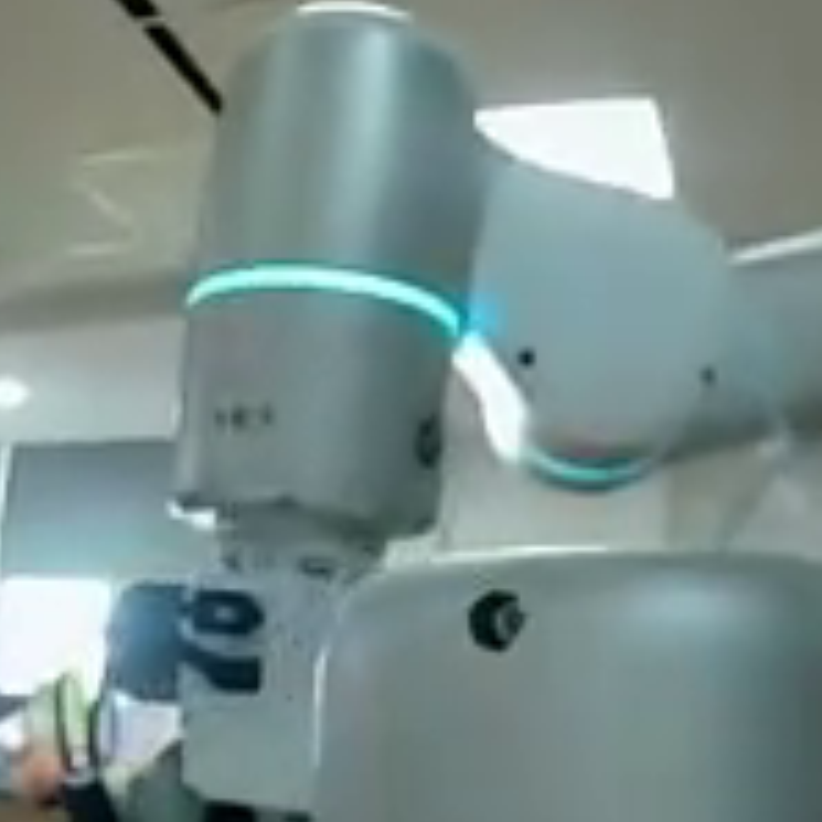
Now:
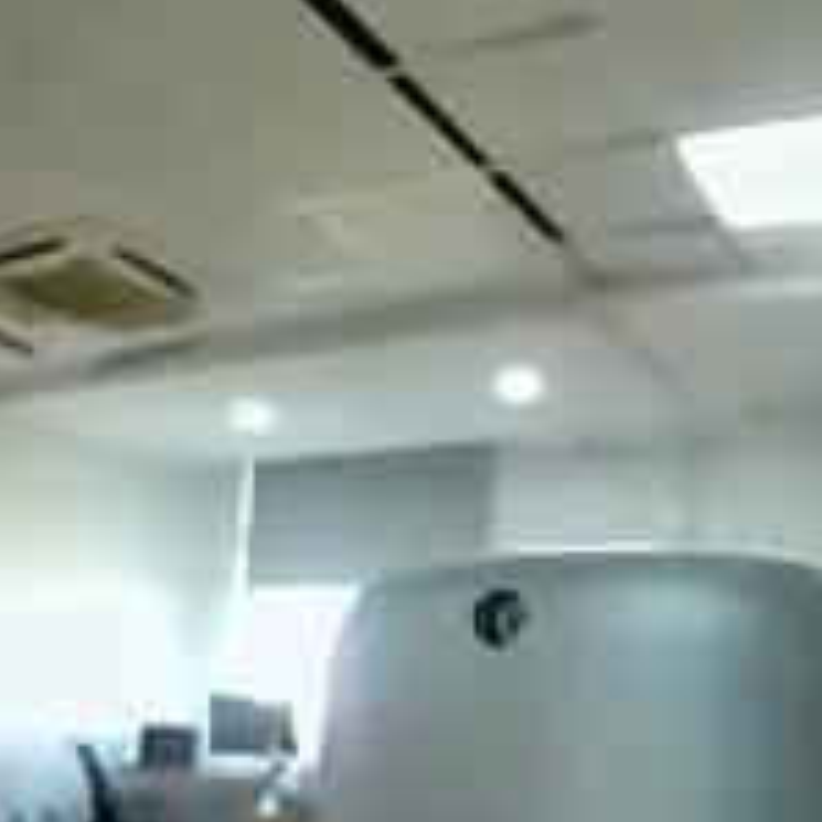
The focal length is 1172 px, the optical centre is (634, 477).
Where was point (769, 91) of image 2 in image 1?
[528, 69]
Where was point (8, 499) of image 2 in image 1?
out of view
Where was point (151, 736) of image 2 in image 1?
out of view
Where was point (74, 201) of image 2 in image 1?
out of view
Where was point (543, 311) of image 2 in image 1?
hidden
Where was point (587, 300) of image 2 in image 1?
hidden
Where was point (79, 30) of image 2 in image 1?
out of view
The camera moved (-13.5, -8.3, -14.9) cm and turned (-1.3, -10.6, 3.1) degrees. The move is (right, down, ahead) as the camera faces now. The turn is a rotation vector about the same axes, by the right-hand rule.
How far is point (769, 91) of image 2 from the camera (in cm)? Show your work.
Match in image 1: (528, 69)
Lens distortion: too large to triangulate
Depth: about 302.9 cm
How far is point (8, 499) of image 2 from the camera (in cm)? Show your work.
Match in image 1: out of view, so can't triangulate
Depth: about 519.8 cm
